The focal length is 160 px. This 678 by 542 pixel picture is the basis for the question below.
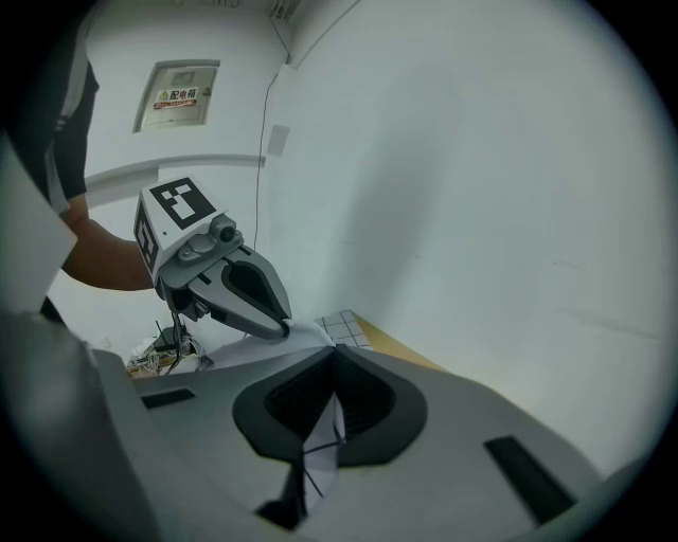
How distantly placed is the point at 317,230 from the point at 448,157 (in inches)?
20.17

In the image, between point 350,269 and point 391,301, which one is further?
point 350,269

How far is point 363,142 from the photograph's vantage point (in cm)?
39.4

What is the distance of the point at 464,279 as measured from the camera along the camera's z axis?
271 millimetres

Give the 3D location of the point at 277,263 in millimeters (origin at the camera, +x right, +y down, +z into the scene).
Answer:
(-429, -46, 1059)

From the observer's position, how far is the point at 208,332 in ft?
3.04

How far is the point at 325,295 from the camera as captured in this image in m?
0.66

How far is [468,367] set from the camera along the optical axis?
26.7cm

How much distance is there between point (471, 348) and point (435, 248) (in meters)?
0.23

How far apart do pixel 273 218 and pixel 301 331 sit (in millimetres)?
1026

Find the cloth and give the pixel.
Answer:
(320,439)

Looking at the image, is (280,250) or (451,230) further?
(280,250)

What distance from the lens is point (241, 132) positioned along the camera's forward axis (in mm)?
694

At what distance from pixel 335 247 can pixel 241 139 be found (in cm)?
91.5

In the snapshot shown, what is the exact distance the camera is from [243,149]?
2.422 ft

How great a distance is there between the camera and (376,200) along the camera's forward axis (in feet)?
1.33

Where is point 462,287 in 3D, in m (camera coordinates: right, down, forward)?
(0.248, 0.036, 0.276)

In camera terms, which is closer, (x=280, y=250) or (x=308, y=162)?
(x=308, y=162)
